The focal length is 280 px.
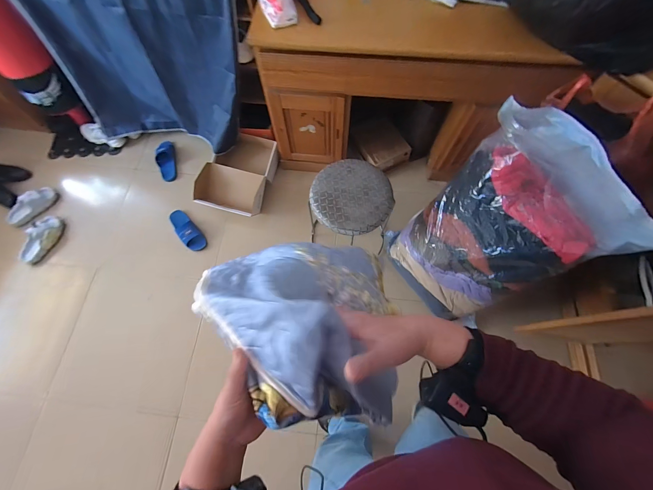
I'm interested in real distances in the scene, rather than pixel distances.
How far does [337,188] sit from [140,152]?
1251 mm

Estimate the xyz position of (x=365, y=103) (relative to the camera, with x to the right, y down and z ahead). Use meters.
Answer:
(0.188, -0.680, 1.358)

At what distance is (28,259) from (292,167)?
1386 mm

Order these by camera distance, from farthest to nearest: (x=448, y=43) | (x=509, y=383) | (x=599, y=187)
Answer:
(x=448, y=43) > (x=599, y=187) > (x=509, y=383)

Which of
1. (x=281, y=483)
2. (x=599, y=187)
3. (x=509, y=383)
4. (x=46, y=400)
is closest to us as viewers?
(x=509, y=383)

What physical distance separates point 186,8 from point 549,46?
1187 millimetres

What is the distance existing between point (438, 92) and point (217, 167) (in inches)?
42.18

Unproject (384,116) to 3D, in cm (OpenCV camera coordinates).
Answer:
(28.2, -62.2, 136.7)

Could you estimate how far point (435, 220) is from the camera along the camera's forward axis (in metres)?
1.057

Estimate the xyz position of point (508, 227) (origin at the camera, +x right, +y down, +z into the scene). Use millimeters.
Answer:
(555, -54, 858)

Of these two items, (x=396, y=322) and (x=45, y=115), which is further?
(x=45, y=115)

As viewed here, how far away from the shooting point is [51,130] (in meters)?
1.476

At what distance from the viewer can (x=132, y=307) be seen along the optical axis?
1545 millimetres

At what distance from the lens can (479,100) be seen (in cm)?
102.8

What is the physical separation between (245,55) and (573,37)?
1.106 metres

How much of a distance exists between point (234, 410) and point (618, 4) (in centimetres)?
121.0

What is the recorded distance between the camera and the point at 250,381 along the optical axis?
0.311m

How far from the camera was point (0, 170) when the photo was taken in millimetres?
1359

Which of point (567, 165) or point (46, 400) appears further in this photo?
point (46, 400)

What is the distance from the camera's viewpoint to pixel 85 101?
4.292ft

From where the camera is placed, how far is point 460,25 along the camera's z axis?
902 mm

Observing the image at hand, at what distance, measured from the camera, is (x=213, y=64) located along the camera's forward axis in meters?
1.178

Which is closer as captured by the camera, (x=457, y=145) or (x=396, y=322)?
(x=396, y=322)
